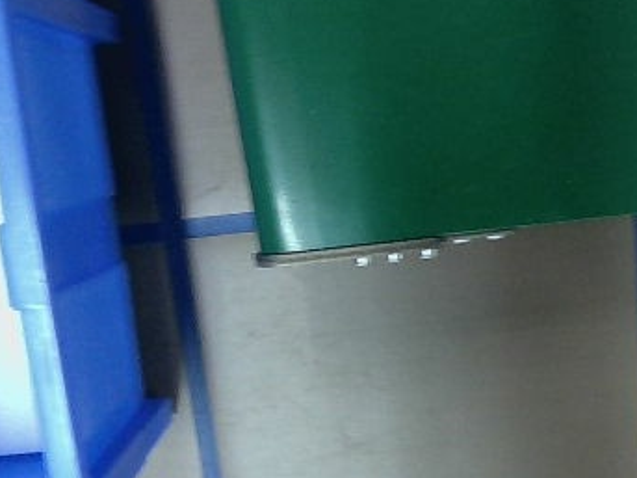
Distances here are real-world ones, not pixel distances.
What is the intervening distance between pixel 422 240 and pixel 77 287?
14.4cm

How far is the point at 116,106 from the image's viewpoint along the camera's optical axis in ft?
1.439

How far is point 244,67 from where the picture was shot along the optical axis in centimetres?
36.6

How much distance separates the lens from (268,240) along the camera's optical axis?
1.228 ft

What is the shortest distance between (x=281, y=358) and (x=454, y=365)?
0.091 meters

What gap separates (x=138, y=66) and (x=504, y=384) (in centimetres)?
24.4

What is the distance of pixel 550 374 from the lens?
44.4 centimetres

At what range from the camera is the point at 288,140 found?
14.50 inches

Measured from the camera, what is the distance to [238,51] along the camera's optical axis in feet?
1.200

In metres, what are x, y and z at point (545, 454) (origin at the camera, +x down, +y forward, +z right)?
(0.116, 0.450, 0.122)

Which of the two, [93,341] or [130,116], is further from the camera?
[130,116]

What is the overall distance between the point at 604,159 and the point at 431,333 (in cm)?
13.5

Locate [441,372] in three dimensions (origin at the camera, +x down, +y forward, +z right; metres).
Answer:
(0.071, 0.448, 0.064)

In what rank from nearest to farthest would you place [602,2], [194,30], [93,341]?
[602,2] → [93,341] → [194,30]

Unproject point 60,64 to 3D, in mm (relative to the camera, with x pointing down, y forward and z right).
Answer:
(-71, 372, -104)

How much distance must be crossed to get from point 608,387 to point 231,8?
0.878 ft

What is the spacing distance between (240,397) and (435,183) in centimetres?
16.6

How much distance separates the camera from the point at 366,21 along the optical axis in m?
0.361

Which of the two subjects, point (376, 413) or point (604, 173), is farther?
point (376, 413)

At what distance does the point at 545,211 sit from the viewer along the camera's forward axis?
0.365 m

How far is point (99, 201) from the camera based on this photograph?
0.412 meters

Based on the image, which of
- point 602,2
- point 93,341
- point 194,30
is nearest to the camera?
point 602,2

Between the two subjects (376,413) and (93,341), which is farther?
(376,413)
